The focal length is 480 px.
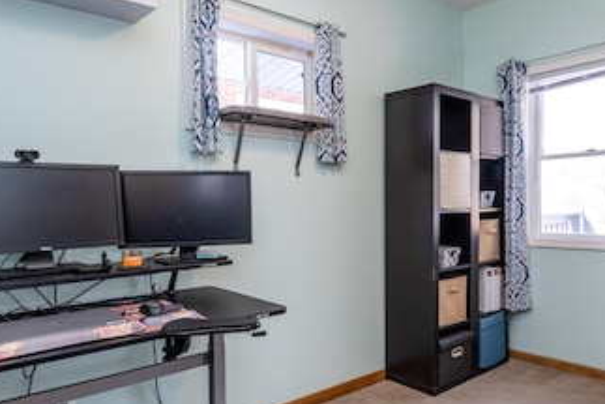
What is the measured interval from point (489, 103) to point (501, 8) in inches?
33.9

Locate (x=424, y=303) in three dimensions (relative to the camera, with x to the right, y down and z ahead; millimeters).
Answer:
(804, 663, 3003)

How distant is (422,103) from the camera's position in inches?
119

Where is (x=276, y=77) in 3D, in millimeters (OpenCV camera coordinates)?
(-134, -729, 2853)

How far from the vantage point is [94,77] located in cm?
219

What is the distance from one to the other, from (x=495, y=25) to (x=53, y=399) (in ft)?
12.2

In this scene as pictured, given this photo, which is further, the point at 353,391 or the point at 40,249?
the point at 353,391

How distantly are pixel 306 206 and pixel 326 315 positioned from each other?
27.3 inches

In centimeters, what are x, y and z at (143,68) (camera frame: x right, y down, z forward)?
(-72, -62, 232)

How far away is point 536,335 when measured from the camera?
341 cm

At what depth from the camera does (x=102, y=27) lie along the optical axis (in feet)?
7.26

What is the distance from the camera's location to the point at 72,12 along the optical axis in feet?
7.06

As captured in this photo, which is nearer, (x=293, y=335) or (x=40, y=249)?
(x=40, y=249)

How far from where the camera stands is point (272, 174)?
2.74 m

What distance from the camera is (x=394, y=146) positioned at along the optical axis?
321cm

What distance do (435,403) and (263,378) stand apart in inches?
42.1

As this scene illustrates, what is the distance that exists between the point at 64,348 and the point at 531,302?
3100 mm

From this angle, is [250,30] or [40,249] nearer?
[40,249]

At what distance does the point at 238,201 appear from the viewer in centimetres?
224

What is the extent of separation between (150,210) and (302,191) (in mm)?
998

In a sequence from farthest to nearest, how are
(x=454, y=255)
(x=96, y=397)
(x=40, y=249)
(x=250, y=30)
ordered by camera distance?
1. (x=454, y=255)
2. (x=250, y=30)
3. (x=96, y=397)
4. (x=40, y=249)

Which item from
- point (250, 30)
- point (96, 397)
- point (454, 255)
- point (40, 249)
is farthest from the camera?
point (454, 255)

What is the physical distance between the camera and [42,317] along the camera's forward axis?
180 cm
